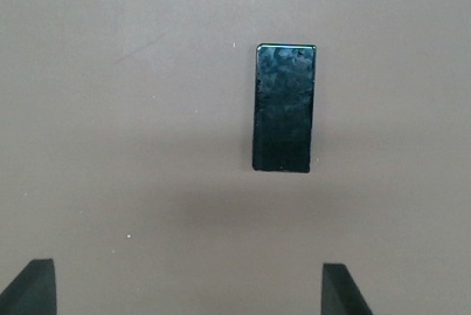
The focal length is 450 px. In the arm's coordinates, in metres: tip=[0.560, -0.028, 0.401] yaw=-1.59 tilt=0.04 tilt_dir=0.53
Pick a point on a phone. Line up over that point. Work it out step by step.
Phone: at (285, 66)
Going straight down, the gripper lands at: (217, 129)
Gap right in the picture ≈ 0.085 m
Gap up in the picture ≈ 0.078 m
Picture right, in the arm's axes = (cos(yaw), sin(yaw)) = (cos(-1.59), sin(-1.59)) = (-0.019, -1.000)
Picture up, in the arm's axes = (-sin(yaw), cos(yaw)) = (1.000, -0.019)
Move = gap right × picture right + gap up × picture up = 0.085 × (-0.019, -1.000) + 0.078 × (1.000, -0.019) = (0.076, -0.086) m
Target = tip + move = (0.560, -0.028) + (0.076, -0.086) = (0.636, -0.114) m
Distance to move = √(0.076² + (-0.086)²) = 0.115 m
Lined up to begin with (within 0.02 m)? 0.115 ≥ 0.02, so no
